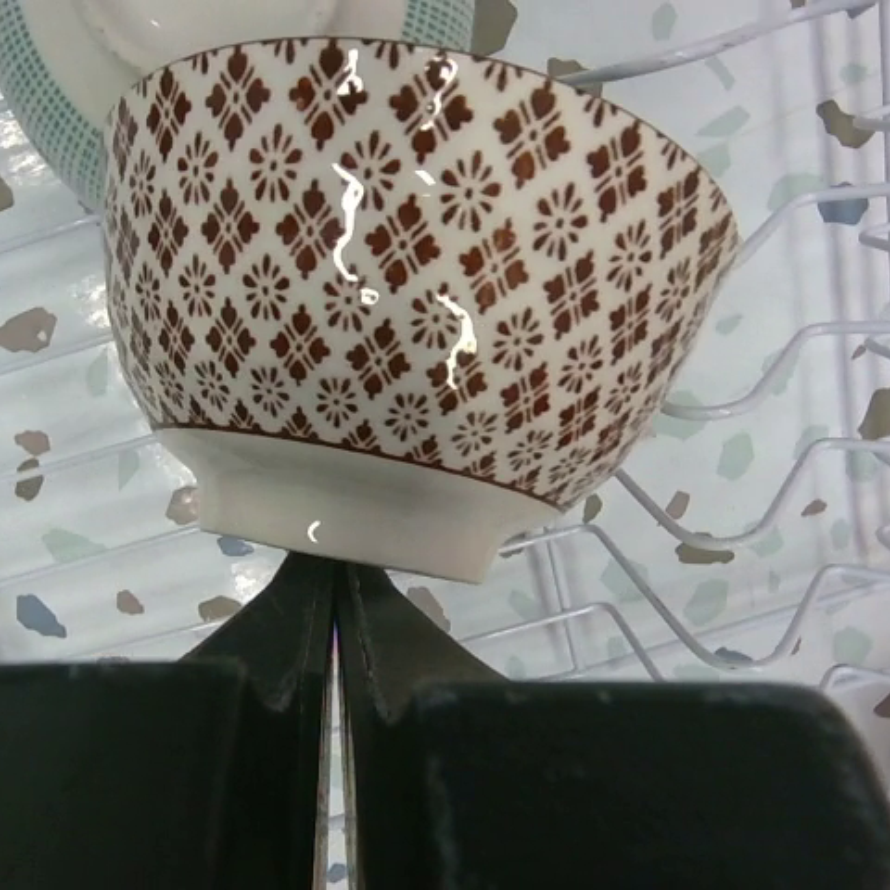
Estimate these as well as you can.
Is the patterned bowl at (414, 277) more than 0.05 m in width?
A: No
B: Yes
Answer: B: Yes
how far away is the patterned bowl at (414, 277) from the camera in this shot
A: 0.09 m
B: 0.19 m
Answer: A: 0.09 m
